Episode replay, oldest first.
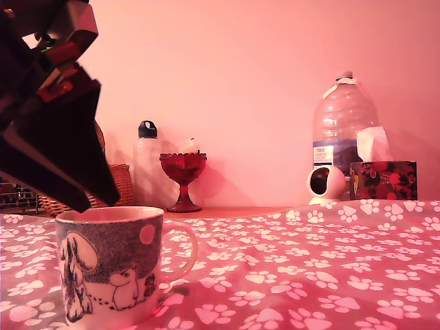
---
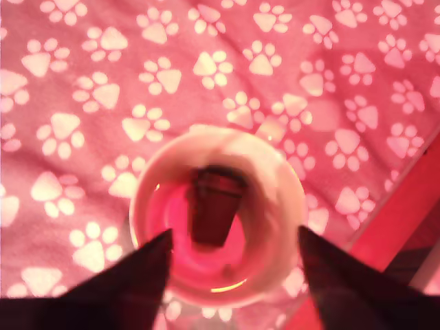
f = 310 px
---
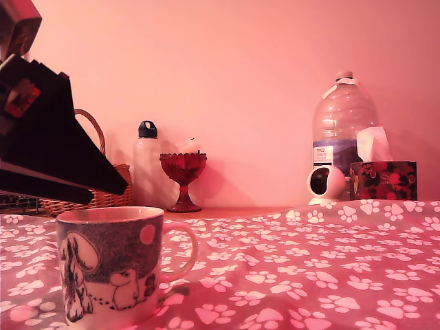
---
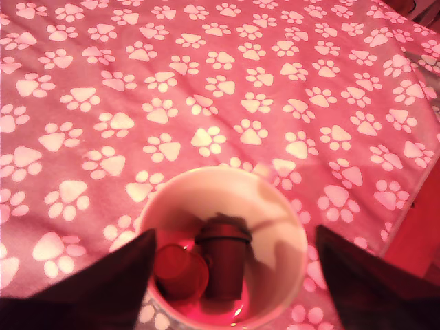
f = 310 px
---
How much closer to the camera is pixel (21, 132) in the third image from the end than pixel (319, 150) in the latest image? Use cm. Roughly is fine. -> 8 centimeters
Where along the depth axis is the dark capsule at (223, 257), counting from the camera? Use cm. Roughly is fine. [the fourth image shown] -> 19 centimeters
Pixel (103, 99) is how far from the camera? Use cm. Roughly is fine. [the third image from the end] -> 23 centimeters
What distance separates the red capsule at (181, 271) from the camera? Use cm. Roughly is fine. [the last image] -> 16 centimeters
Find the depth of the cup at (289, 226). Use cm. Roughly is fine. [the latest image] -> 17 centimeters
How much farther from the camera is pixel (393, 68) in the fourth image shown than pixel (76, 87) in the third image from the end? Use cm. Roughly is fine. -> 14 centimeters
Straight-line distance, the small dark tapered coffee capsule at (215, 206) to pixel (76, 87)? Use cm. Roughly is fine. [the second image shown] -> 14 centimeters
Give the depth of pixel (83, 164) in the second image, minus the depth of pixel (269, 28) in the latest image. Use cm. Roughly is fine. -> -19 centimeters
